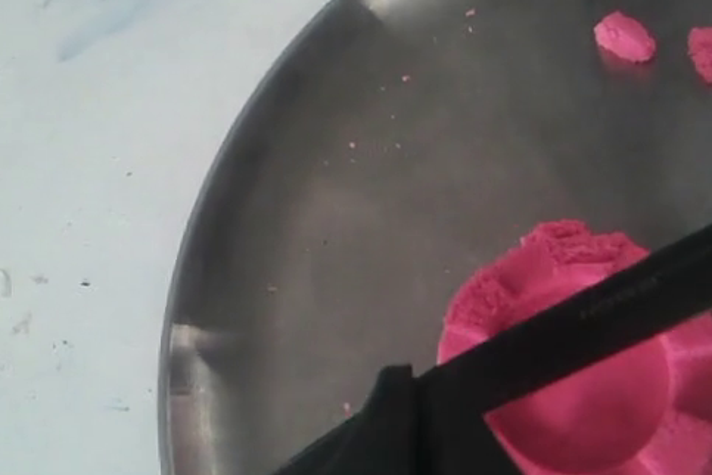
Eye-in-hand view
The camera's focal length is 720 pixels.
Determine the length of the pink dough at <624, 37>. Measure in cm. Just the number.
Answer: 1.7
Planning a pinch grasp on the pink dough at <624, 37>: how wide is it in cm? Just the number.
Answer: 1.1
